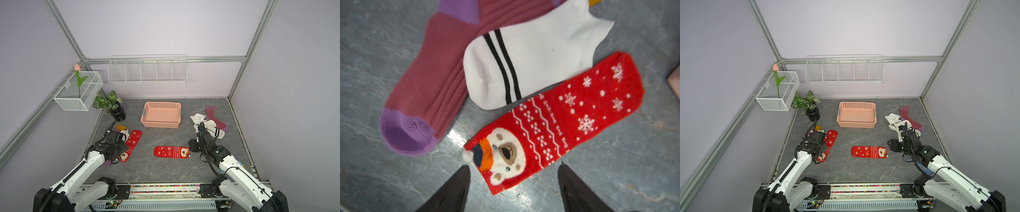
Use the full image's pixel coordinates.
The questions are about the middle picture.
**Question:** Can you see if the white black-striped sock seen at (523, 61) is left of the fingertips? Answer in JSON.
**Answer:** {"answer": false}

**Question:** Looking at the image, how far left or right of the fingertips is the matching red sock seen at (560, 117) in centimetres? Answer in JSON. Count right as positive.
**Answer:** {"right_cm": 6.4}

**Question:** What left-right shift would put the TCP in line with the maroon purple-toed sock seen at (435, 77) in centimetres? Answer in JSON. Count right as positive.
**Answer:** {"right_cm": -8.3}

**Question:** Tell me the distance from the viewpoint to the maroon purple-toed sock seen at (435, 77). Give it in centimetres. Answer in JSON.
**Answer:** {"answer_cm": 13.1}

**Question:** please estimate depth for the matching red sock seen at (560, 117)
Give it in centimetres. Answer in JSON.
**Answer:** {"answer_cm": 15.3}

